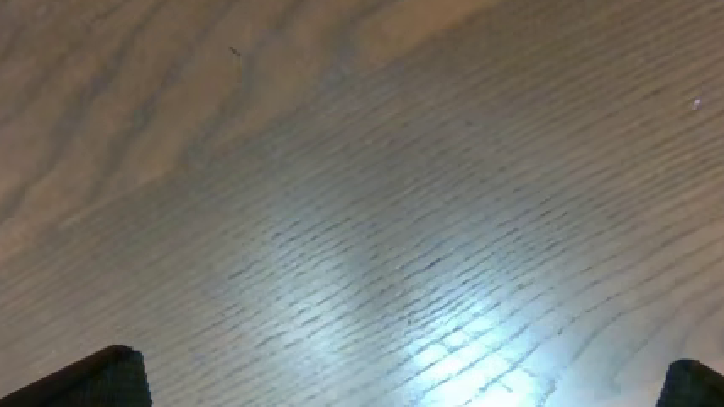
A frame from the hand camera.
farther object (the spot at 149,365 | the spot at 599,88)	spot at 149,365
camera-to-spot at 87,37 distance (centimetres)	21.7
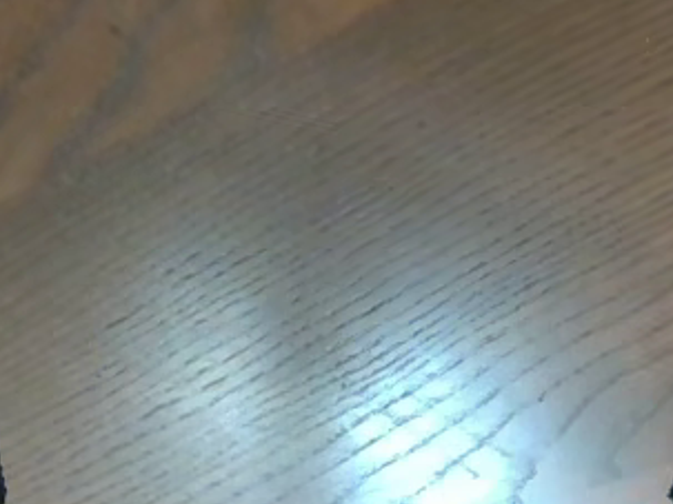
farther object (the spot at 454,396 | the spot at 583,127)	spot at 454,396
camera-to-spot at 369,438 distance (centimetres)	25.2
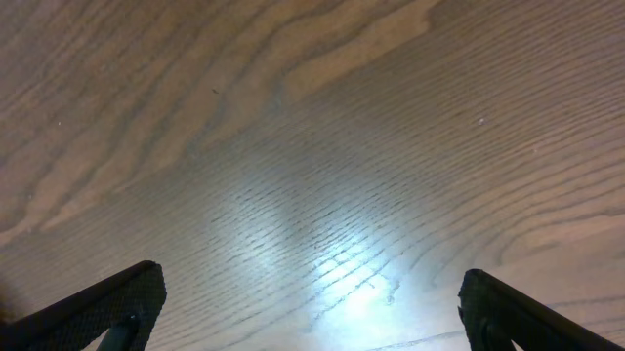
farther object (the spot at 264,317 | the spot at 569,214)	spot at 264,317
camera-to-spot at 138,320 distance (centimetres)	8.4
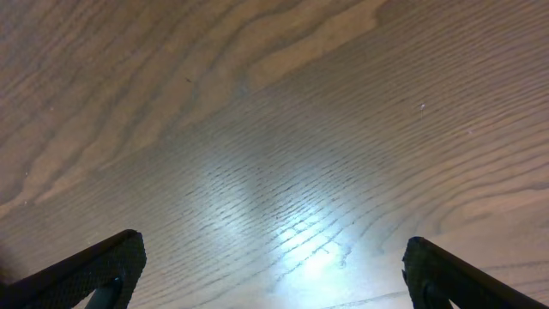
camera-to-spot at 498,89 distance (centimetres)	19.6
